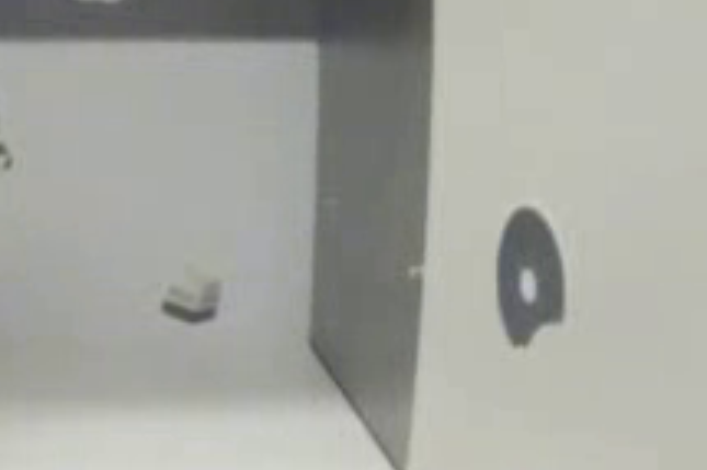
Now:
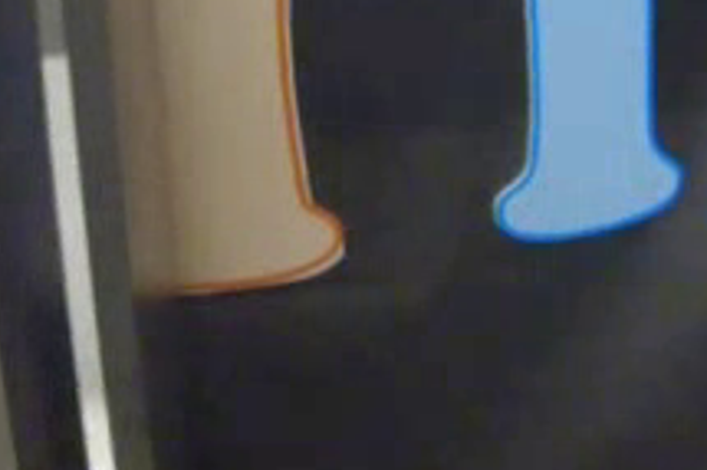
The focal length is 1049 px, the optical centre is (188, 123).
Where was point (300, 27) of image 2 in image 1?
hidden
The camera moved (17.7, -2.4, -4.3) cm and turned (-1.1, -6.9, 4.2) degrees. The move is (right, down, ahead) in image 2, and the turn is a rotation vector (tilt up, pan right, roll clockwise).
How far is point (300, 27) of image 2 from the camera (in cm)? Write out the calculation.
Match in image 1: hidden, so can't triangulate
Depth ≈ 65.1 cm
